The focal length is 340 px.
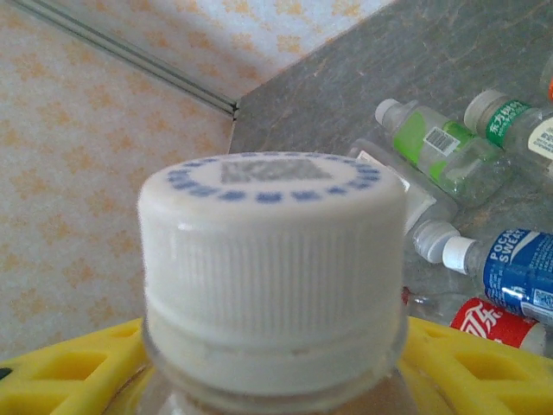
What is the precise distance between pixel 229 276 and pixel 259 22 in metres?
0.65

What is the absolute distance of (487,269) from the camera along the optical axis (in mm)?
252

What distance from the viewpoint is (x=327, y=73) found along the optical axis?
0.58m

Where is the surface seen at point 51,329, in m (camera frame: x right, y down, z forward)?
(-0.426, 0.233, 0.623)

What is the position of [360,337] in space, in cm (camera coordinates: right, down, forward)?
(1.4, 2.3, 5.8)

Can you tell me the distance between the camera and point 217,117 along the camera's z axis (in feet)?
2.89

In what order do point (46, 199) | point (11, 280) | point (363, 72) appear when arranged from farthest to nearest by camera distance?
point (46, 199) > point (11, 280) > point (363, 72)

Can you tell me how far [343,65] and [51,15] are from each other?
0.57 m

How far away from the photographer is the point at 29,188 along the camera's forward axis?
2.028 feet

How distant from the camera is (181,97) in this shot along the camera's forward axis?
2.690 feet

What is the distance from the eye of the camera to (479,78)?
1.198 feet

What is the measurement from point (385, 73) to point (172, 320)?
495 millimetres

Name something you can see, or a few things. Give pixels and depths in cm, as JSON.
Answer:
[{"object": "white cap", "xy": [272, 259], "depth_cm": 5.0}, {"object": "loose bottles", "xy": [449, 151], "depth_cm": 30.6}]

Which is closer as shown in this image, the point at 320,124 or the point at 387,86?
the point at 387,86

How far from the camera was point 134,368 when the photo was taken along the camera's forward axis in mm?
73

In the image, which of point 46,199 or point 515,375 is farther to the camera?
point 46,199

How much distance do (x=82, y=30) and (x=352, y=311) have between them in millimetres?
831

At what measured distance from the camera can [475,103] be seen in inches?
12.32
